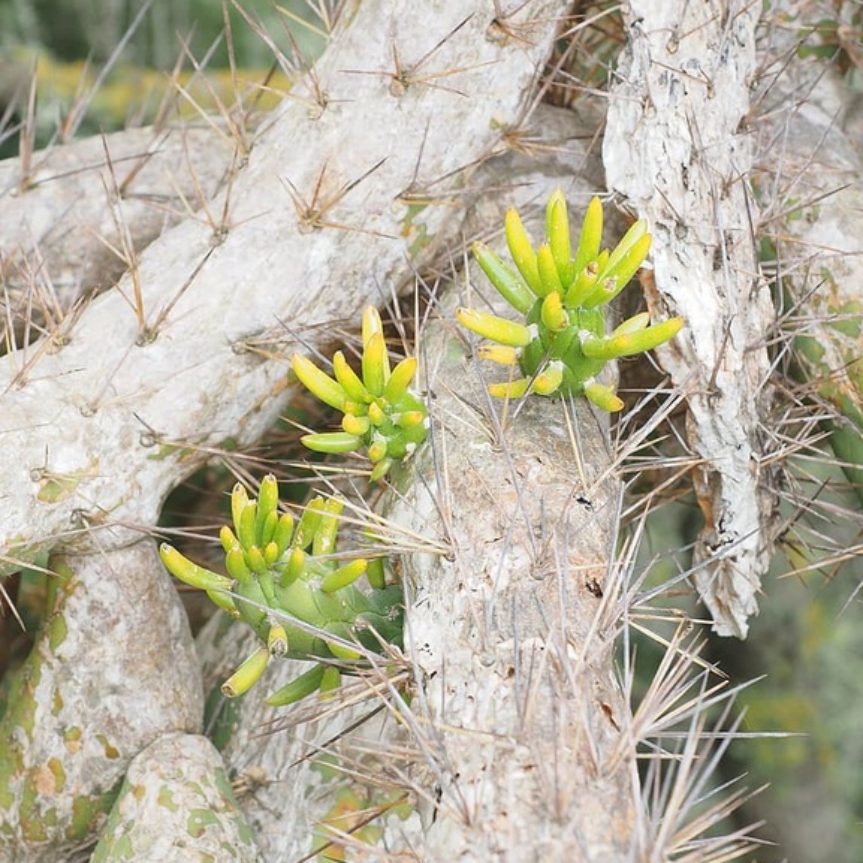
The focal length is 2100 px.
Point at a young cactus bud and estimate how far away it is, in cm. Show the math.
Pixel: (295, 585)
Edge pixels: (163, 546), (400, 639)
Apparent size = √((400 − 163)² + (639 − 546)²) = 255 px
Real size ≈ 5.4 cm
Distance from the camera = focal length × real size ÷ apparent size = 2100 × 5.4 ÷ 255 = 44.5 cm
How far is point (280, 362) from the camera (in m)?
0.493
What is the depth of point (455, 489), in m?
0.455
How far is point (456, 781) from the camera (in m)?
0.398
